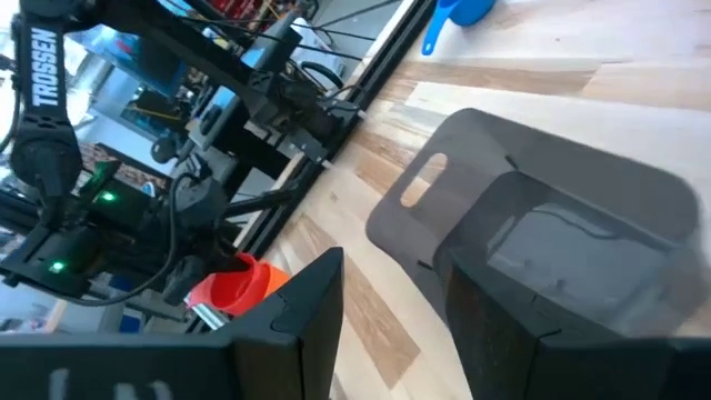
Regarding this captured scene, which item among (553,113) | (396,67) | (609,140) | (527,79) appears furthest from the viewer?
(396,67)

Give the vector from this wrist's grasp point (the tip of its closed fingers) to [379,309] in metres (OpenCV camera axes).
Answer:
(0.008, 0.092, 0.266)

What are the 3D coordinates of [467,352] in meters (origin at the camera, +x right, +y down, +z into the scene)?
(0.025, 0.036, 0.086)

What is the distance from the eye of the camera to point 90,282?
37.5 centimetres

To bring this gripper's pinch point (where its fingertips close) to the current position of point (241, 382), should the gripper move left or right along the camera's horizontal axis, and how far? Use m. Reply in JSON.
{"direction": "left", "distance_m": 0.023}

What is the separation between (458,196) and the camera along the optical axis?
0.324 meters

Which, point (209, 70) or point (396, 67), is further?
point (396, 67)

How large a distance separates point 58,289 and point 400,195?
0.350 metres

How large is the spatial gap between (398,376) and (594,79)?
316 millimetres

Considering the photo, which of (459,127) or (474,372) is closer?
(474,372)

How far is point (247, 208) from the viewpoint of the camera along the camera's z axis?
62.7cm

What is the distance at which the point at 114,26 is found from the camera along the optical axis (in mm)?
468

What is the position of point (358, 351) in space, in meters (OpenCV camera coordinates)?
(-0.003, 0.152, 0.369)

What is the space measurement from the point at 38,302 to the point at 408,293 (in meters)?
3.885

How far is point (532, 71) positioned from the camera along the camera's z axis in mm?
382

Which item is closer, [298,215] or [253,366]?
[253,366]

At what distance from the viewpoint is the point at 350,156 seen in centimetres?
60.4

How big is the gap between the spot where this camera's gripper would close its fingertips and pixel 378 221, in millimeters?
210

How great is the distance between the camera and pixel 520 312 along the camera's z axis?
0.217 feet

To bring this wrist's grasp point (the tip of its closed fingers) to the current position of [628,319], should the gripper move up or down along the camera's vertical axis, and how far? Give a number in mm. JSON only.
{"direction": "down", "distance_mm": 51}

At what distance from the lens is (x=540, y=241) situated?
281mm

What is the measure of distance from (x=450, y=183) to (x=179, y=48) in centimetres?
43.4

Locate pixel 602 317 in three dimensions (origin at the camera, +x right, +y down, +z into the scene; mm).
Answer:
(152, 72, 225)

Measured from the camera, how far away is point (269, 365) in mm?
44

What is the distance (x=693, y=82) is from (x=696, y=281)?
14.9 centimetres

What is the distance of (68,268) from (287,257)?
29.2 cm

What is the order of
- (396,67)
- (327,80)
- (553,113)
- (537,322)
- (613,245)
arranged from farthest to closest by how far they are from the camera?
1. (327,80)
2. (396,67)
3. (553,113)
4. (613,245)
5. (537,322)
